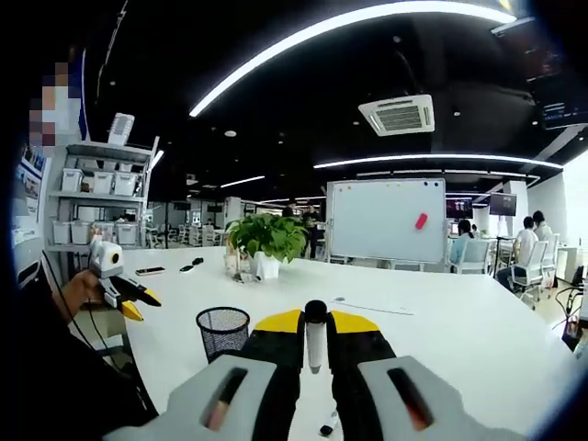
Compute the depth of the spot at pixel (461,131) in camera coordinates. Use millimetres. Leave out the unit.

2273

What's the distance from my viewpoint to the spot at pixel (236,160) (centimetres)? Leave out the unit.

447.7

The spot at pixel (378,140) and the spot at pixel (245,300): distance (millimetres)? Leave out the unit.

3584

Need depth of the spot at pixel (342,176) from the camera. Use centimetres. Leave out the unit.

534.0

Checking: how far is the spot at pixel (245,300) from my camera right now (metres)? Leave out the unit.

0.568

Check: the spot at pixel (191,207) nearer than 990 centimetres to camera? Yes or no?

yes

